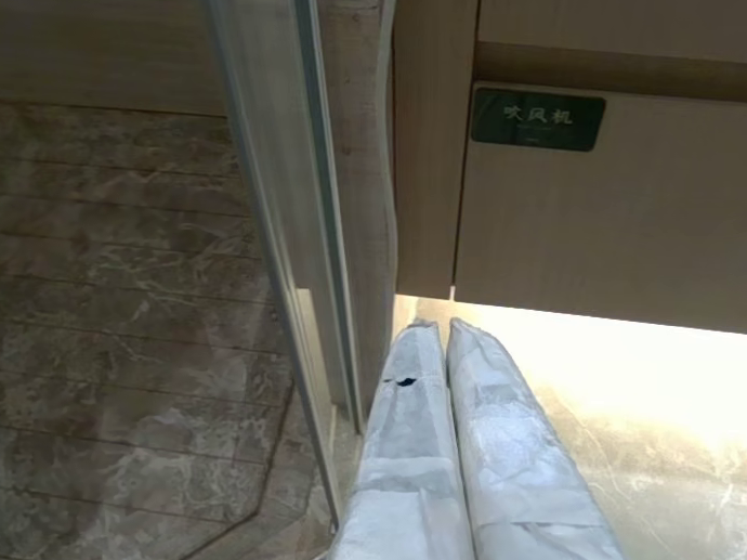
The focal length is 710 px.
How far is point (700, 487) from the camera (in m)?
0.805
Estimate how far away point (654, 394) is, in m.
0.865
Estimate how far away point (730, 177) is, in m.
0.538
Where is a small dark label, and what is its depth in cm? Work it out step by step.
Pixel: (522, 118)
Edges: (472, 113), (599, 125)
Span in the image = √((599 − 472)² + (125 − 113)²) = 128 px
Real span ≈ 9.2 cm
Distance = focal length × real span ÷ span in the image = 710 × 9.2 ÷ 128 = 51.0 cm
